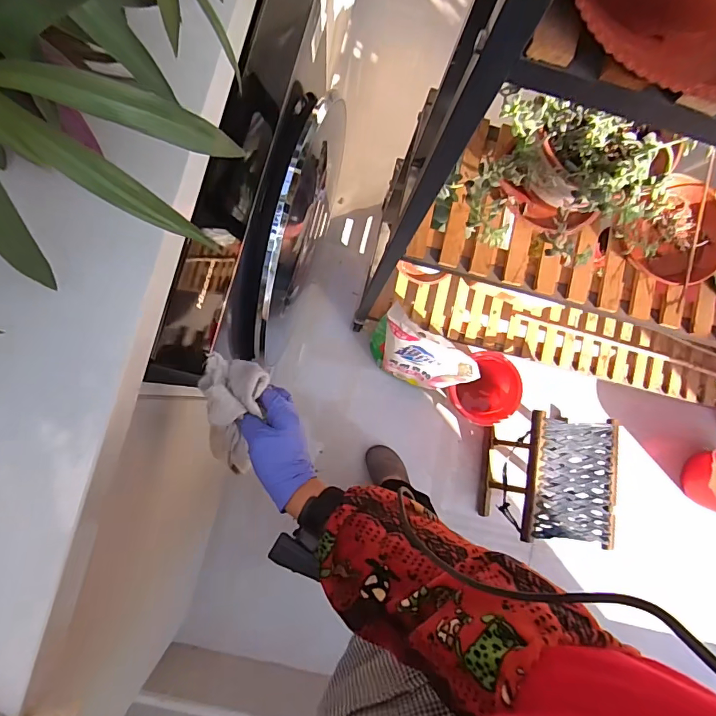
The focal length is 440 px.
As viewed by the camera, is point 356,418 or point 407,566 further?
point 356,418

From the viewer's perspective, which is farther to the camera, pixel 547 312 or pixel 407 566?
pixel 547 312

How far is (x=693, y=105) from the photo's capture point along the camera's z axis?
11.38 inches

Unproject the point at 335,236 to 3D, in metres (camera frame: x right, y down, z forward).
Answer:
(-0.066, -0.357, 1.307)

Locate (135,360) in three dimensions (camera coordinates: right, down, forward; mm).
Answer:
(-189, 2, 377)

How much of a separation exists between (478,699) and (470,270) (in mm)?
539

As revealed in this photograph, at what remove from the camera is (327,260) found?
132.2 cm

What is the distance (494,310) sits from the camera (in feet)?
3.906

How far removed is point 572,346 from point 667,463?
1.877 feet

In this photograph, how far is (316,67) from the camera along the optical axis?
2.302 ft

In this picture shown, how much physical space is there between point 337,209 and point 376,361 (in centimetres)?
46.9

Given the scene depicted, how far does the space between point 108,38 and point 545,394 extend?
4.434 feet

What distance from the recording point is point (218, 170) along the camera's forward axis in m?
0.680

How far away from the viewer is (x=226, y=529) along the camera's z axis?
1331mm

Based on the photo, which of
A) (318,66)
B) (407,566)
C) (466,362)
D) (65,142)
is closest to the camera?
(65,142)

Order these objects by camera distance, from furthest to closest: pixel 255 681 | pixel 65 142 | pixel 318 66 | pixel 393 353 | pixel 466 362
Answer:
pixel 255 681 → pixel 393 353 → pixel 466 362 → pixel 318 66 → pixel 65 142

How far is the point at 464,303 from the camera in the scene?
3.886ft

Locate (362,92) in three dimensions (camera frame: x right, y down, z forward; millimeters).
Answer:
(13, -825, 1384)

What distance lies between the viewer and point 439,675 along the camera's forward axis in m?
0.326

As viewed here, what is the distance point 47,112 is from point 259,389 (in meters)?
0.306

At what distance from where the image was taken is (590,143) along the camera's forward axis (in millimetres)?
533

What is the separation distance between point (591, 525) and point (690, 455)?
1.999 ft

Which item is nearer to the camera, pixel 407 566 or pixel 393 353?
pixel 407 566
